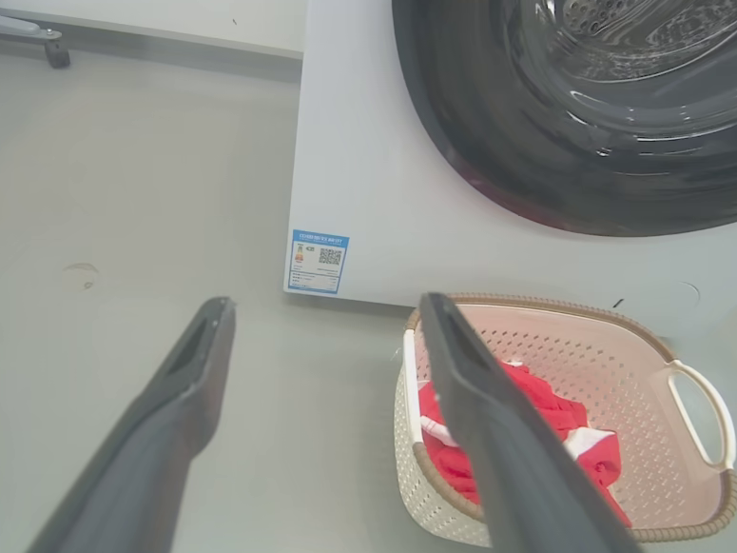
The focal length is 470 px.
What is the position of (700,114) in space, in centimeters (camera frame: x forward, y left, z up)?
(40.2, -27.7, 13.5)

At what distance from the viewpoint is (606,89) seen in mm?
426

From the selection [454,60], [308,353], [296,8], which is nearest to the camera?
[454,60]

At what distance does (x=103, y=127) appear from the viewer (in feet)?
2.853

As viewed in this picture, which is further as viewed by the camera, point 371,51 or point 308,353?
point 308,353

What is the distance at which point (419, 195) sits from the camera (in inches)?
19.82

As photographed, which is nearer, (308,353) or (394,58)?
(394,58)

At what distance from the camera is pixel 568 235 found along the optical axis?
0.545 meters

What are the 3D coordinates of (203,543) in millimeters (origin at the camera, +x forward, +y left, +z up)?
(436, 158, -257)

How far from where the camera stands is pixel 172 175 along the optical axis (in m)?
0.805

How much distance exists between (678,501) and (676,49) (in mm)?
409

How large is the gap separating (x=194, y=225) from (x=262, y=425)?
359 millimetres

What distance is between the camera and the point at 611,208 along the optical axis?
1.493 feet

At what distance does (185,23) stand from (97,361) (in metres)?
0.823

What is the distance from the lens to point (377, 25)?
0.375m

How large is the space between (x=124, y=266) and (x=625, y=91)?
635mm

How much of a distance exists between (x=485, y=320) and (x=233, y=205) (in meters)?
0.464

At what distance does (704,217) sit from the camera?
43.9 cm

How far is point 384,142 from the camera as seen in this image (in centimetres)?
45.7

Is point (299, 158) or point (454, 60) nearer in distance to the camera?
point (454, 60)

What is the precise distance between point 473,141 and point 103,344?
48.7cm

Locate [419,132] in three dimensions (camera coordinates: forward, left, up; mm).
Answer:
(446, -48, 135)

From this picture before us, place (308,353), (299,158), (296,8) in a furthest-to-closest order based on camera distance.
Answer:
(296,8)
(308,353)
(299,158)
